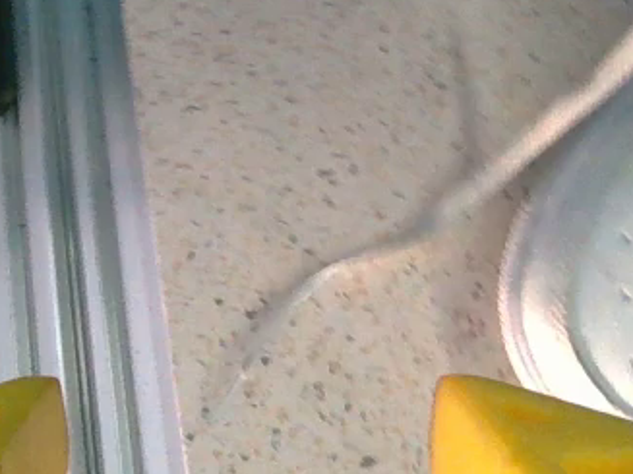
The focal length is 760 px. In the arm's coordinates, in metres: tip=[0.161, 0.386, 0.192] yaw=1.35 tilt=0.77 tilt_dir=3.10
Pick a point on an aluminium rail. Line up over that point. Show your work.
Aluminium rail: at (90, 146)
Where the gripper would land: (336, 384)
Error right in the picture: about -0.094 m
Error up in the picture: about 0.092 m
Picture right, in the arm's axes = (cos(yaw), sin(yaw)) = (cos(1.35), sin(1.35)) = (0.219, 0.976)
Picture up, in the arm's axes = (-sin(yaw), cos(yaw)) = (-0.976, 0.219)
Move = error right * picture right + error up * picture up = -0.094 * (0.219, 0.976) + 0.092 * (-0.976, 0.219) = (-0.110, -0.072) m
Goal = tip + move = (0.161, 0.386) + (-0.110, -0.072) = (0.051, 0.314) m
Distance to move = sqrt((-0.110)^2 + (-0.072)^2) = 0.131 m
Already lined up (within 0.02 m)? 0.131 >= 0.02, so no
